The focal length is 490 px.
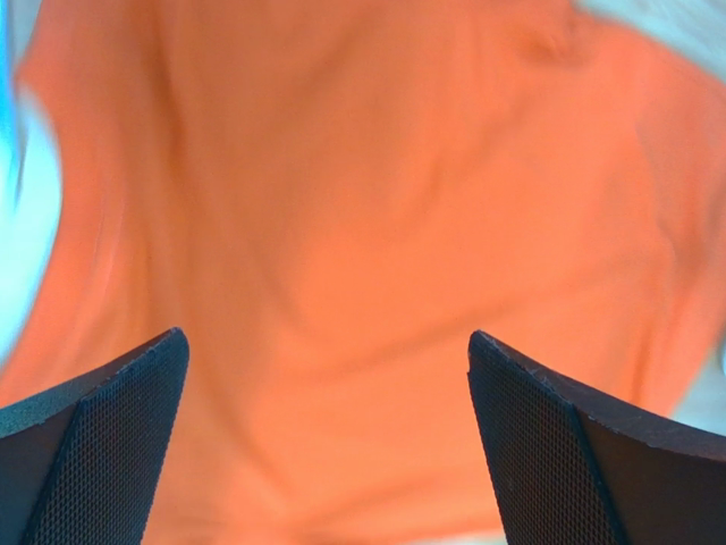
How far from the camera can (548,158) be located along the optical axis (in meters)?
0.34

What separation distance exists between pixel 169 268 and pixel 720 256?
1.612 ft

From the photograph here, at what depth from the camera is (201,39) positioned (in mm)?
223

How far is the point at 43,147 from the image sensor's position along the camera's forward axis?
0.21 m

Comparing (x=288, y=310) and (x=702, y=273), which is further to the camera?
(x=702, y=273)

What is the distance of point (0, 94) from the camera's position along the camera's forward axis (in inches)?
7.44

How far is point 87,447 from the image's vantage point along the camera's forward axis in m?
0.08

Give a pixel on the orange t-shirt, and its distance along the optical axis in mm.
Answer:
(383,227), 306 mm

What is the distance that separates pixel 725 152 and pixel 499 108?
242 millimetres

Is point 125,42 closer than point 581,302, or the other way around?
point 125,42

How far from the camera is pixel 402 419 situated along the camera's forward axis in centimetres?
37.8

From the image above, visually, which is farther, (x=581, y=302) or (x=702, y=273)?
(x=702, y=273)

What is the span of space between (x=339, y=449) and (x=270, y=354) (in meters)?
0.11

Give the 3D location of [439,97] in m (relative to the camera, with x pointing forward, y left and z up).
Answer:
(0.288, -0.044, 0.102)

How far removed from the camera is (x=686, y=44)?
357mm

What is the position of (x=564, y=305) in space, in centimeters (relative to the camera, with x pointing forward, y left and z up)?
(40.9, -16.3, -2.7)

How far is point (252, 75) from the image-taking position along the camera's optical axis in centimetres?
23.9

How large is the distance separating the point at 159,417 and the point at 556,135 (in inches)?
12.21
